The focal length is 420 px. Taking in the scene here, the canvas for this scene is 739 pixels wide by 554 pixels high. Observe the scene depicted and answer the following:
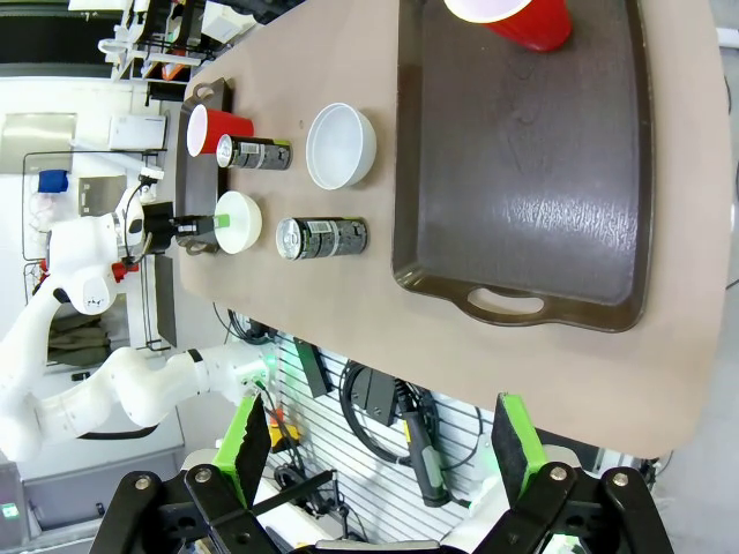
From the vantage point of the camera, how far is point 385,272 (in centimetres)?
54.5

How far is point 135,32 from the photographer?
7.784 ft

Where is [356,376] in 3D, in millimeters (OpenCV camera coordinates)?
(-28, 179, 812)

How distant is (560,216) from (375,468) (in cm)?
65.3

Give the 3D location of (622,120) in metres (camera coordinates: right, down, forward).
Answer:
(0.227, -0.148, 0.309)

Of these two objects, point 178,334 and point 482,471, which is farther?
point 178,334

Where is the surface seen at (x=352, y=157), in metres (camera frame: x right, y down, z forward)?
(-0.024, -0.179, 0.566)

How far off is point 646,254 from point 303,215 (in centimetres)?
50.3

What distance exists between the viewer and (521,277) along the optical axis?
0.41 metres

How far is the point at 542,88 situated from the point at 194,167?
867 mm

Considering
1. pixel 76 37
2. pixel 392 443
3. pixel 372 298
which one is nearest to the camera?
pixel 372 298

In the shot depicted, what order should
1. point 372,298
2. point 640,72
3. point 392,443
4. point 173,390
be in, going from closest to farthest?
point 640,72 → point 372,298 → point 392,443 → point 173,390

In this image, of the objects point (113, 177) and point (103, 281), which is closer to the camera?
point (103, 281)

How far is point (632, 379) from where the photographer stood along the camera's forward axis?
1.091 feet

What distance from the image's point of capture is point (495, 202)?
0.42 meters

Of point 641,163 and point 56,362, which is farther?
point 56,362

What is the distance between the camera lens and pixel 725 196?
0.833 feet

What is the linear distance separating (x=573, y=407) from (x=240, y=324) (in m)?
0.91

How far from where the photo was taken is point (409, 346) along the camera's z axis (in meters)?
0.53

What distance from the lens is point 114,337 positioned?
3881 mm

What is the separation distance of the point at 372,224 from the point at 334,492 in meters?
0.65

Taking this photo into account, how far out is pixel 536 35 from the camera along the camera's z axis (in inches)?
11.94

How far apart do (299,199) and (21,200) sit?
4.12 metres
